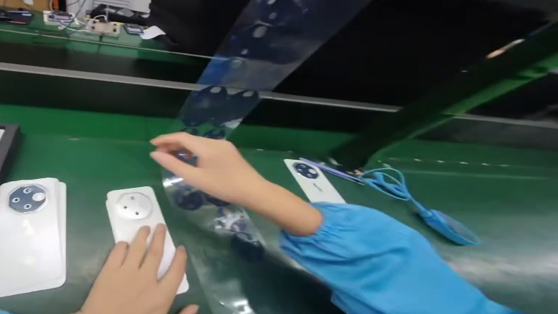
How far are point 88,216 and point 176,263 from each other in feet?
0.459

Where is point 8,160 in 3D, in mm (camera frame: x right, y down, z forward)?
(-370, 21, 218)

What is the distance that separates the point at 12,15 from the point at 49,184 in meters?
0.968

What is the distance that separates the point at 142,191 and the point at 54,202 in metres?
0.136

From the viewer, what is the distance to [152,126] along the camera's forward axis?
0.473m

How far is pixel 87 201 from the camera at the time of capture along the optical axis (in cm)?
27.7

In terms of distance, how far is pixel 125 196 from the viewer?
1.043ft

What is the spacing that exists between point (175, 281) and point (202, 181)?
0.507 feet

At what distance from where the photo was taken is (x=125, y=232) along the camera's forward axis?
0.291m

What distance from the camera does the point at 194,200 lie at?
39.7 cm

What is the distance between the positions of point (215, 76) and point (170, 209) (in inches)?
10.72

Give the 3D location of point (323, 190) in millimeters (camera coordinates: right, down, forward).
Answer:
(75, 86, 600)

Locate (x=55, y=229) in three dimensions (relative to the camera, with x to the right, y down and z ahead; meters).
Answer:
(-0.257, 0.136, 0.226)

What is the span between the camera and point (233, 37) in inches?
10.56

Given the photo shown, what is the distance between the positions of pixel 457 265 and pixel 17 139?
0.789 metres

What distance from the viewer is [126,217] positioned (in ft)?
0.993

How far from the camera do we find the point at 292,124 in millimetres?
759

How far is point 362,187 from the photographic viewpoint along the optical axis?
0.713m
